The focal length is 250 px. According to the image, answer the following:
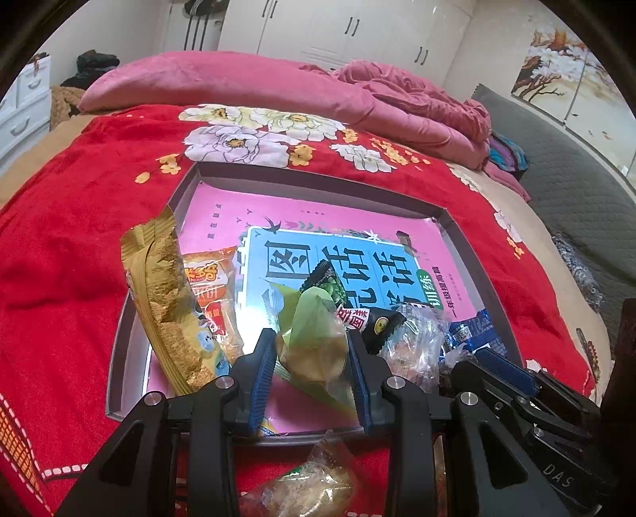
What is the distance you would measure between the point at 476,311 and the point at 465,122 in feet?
2.756

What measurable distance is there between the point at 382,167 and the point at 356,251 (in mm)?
179

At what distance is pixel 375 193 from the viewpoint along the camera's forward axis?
0.264 meters

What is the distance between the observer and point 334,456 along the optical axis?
88mm

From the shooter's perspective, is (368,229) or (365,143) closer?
(368,229)

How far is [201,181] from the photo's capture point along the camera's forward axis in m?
0.210

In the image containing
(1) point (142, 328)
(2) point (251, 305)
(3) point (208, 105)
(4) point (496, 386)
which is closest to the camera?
(4) point (496, 386)

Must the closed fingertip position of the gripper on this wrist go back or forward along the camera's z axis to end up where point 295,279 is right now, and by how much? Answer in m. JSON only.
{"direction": "forward", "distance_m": 0.055}

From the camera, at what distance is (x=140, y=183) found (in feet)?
0.666

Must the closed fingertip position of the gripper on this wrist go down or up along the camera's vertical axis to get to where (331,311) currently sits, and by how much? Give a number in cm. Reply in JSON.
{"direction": "up", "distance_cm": 1.9}

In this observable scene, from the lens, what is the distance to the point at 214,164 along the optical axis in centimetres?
21.5

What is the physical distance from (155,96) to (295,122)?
339mm

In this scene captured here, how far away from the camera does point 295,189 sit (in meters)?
0.247

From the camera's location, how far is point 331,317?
0.099m

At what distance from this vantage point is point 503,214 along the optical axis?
41.1cm

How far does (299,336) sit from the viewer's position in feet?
0.326

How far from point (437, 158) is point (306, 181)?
2.148 ft

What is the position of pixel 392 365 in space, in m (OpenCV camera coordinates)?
(0.045, 0.053, 0.129)

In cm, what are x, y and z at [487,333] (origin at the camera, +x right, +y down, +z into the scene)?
(15.2, 5.3, 17.0)

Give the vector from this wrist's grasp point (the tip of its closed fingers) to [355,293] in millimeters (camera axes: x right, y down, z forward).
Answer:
(33, -18, 60)

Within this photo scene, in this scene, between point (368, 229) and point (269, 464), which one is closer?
point (269, 464)

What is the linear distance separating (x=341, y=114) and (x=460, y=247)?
42.5 cm

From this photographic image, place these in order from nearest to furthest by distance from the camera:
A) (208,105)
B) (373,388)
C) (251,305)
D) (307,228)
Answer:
(373,388), (251,305), (307,228), (208,105)

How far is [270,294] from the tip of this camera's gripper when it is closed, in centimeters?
5.5

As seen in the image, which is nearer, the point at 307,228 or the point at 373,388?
the point at 373,388

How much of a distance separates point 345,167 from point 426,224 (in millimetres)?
129

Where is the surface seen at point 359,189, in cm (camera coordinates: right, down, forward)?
(5.1, -9.3, 25.9)
